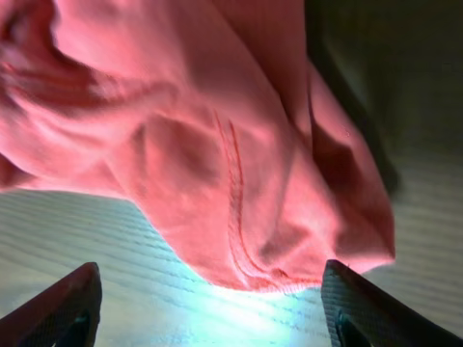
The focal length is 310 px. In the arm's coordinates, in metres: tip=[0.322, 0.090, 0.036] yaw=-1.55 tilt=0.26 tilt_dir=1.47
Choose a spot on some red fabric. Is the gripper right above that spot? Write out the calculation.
Red fabric: at (152, 102)
Going straight down, the gripper lands at: (227, 238)
Offset right in the picture ~ -0.025 m
Offset up in the picture ~ 0.051 m
Picture right, in the arm's axes = (cos(yaw), sin(yaw)) = (cos(-1.55), sin(-1.55)) = (0.021, -1.000)
Picture up, in the arm's axes = (-sin(yaw), cos(yaw)) = (1.000, 0.021)
Move = offset right * picture right + offset up * picture up = -0.025 * (0.021, -1.000) + 0.051 * (1.000, 0.021) = (0.050, 0.026) m
Target = tip + move = (0.322, 0.090) + (0.050, 0.026) = (0.372, 0.116) m
Length of the move = sqrt(0.050**2 + 0.026**2) = 0.056 m
Lined up (within 0.02 m)? 0.056 >= 0.02, so no
